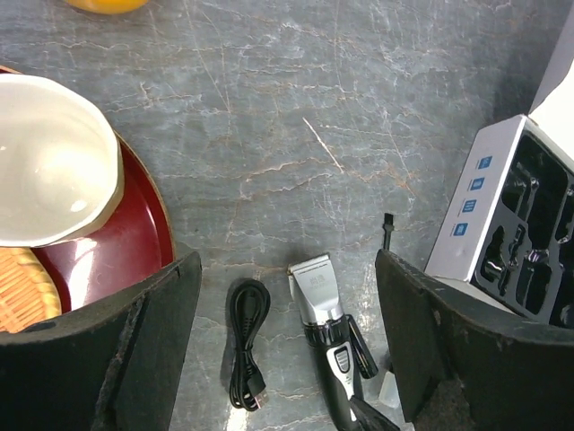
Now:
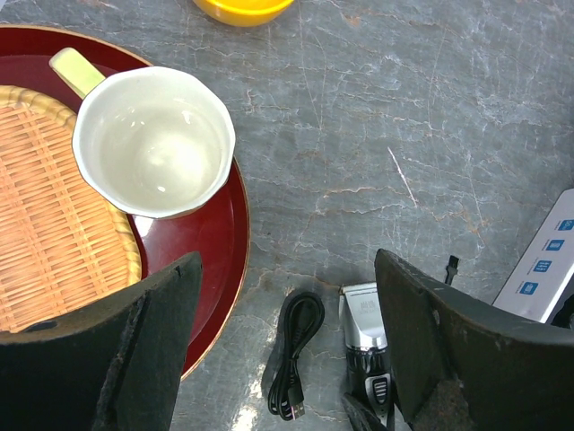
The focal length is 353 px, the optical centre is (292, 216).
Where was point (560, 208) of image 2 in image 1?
[477, 148]
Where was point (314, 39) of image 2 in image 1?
[203, 16]
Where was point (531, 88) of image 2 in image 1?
[433, 35]
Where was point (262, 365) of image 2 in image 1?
[217, 363]
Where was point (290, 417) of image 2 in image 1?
[255, 407]
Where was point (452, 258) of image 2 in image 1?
[387, 215]
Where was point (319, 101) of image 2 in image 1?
[222, 82]
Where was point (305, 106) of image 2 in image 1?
[208, 90]
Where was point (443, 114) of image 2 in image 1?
[353, 75]
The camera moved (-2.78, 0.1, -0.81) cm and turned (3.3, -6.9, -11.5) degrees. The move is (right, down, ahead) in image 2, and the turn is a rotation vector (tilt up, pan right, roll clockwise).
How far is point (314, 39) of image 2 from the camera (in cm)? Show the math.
In image 1: (203, 16)
Lens distortion: small
With the camera's turn undone = (203, 16) rotated by (-3.3, 6.9, 11.5) degrees = (286, 36)
Disparity in x = 286 - 314 = -28 px
Pixels from centre = 286 - 292 = -6 px
Depth = (focal length * move right - pixels from centre * move ahead) / disparity = (353 * (-2.78) - (-6) * (-0.81)) / (-28) = (-981.34 - 4.86) / (-28) = -986.2 / (-28) = 35.2 cm
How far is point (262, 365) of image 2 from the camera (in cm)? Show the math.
In image 1: (217, 363)
Lens distortion: small
With the camera's turn undone = (217, 363) rotated by (-3.3, 6.9, 11.5) degrees = (229, 370)
Disparity in x = 229 - 262 = -33 px
Pixels from centre = 229 - 292 = -63 px
Depth = (focal length * move right - pixels from centre * move ahead) / disparity = (353 * (-2.78) - (-63) * (-0.81)) / (-33) = (-981.34 - 51.03) / (-33) = -1032.37 / (-33) = 31.3 cm
